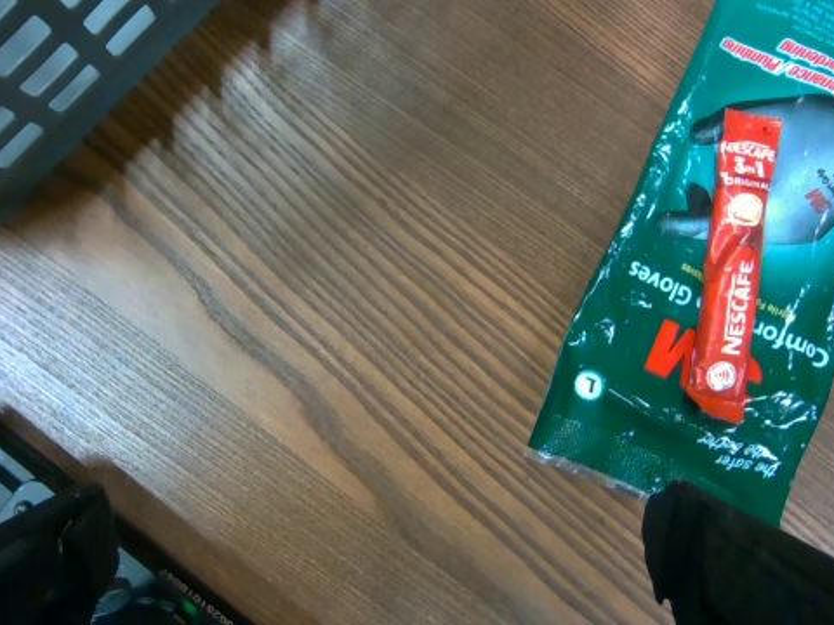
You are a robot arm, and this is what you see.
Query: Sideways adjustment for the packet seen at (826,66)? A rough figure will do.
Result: From here, 9 inches right.
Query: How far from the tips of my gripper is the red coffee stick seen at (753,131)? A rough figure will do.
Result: It's 12 inches.
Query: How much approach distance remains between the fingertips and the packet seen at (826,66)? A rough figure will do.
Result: 10 inches more.
